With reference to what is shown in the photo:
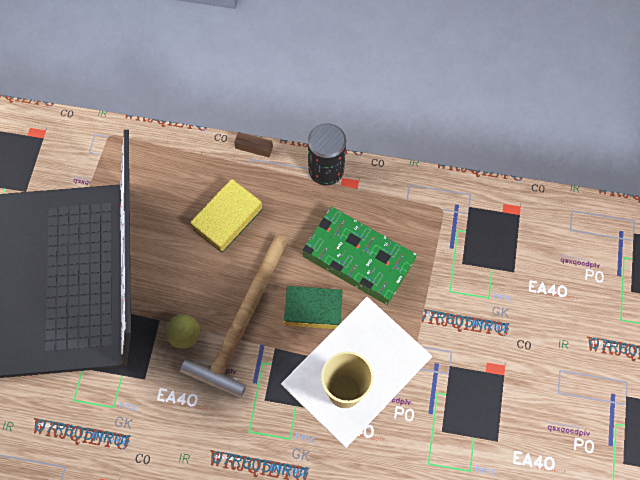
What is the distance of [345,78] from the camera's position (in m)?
2.45

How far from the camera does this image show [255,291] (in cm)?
145.1

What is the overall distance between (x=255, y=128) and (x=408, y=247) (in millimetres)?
1000

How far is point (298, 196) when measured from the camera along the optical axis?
154.3 centimetres

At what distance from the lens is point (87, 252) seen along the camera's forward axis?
4.883 ft

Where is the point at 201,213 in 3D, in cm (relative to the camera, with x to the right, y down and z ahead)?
(-20.9, -4.7, 149.2)

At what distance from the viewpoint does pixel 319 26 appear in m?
2.51

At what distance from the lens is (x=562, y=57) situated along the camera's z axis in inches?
97.61

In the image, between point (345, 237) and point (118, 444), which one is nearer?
point (118, 444)

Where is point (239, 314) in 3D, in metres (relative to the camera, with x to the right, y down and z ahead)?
(-0.137, 0.127, 1.438)

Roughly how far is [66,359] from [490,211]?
0.79 meters

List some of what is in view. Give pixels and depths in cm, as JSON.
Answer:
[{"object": "cup", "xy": [347, 378], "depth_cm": 115.1}, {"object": "ball", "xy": [182, 331], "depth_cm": 139.4}]

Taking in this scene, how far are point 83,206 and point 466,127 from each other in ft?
4.07

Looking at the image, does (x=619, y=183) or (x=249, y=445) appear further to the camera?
(x=619, y=183)

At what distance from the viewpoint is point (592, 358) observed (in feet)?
4.72

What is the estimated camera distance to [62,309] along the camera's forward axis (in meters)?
1.45

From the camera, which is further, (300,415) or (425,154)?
(425,154)

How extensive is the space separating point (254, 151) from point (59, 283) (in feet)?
1.38
